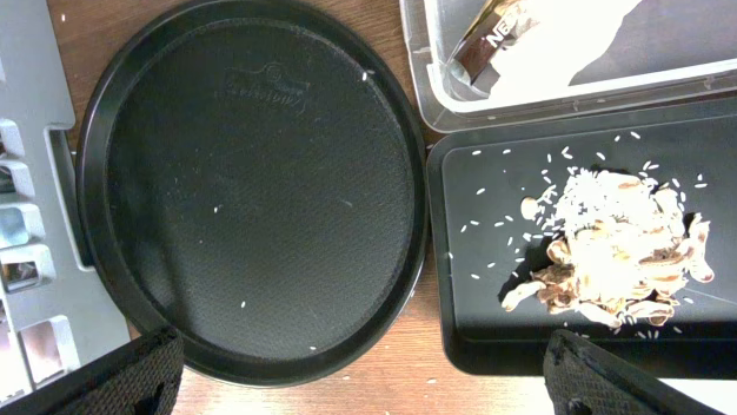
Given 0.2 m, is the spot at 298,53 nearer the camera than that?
Nope.
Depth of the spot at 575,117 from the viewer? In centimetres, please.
About 29.4 cm.
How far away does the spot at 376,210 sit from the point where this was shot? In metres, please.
About 0.338 m.
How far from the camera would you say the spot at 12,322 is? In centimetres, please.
About 32.3 cm.
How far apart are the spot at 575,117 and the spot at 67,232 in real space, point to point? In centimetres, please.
About 47.8 cm.
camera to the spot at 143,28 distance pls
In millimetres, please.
About 354 mm.
